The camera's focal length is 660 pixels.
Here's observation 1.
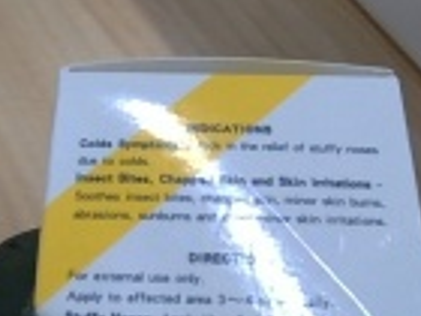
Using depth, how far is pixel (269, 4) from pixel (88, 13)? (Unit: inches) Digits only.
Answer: 2.1
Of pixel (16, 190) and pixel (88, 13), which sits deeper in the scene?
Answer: pixel (88, 13)
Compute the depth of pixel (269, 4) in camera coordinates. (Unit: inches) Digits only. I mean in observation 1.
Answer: 8.0
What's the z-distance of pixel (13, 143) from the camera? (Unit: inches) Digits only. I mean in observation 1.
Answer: 6.7
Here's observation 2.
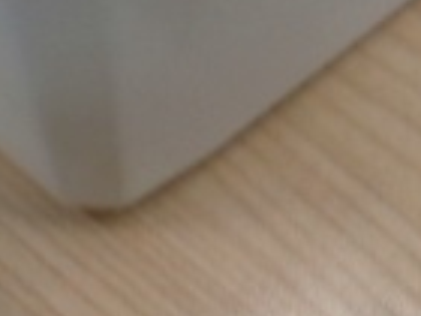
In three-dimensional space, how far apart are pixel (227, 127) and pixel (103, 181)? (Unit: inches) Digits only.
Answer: 1.3
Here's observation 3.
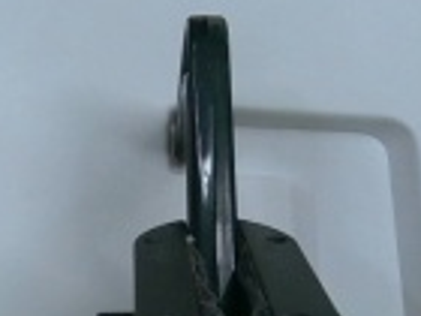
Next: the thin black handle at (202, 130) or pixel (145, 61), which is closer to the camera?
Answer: thin black handle at (202, 130)
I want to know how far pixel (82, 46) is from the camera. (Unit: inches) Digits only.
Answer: 6.9
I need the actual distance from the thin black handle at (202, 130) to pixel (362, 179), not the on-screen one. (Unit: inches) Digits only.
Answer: 3.6
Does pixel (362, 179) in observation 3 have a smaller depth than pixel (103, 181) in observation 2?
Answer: no
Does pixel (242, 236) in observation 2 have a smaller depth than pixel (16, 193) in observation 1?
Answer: yes
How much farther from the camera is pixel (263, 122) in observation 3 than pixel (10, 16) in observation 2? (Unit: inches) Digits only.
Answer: 4.2
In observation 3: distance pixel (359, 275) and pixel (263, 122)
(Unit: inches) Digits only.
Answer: 1.9
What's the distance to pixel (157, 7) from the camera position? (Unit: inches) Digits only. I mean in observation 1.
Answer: 7.9
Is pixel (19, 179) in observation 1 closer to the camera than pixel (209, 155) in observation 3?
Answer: no
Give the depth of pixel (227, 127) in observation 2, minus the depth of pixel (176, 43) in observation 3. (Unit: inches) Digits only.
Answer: -2.3
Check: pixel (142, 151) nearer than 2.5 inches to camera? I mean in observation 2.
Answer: no
